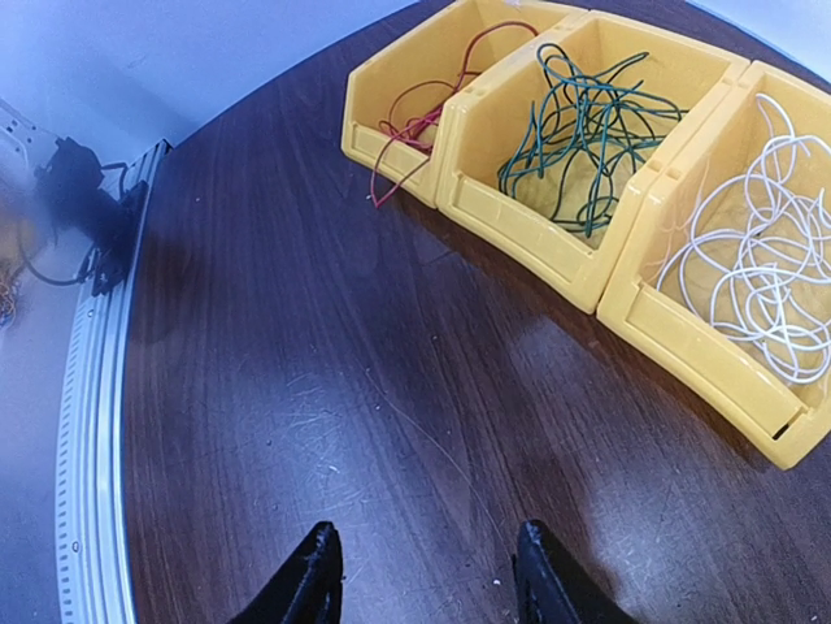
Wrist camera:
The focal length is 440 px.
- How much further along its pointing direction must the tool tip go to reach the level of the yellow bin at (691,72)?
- 19.3 cm
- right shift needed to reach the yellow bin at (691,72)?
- Yes
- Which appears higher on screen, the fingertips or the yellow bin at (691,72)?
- The yellow bin at (691,72)
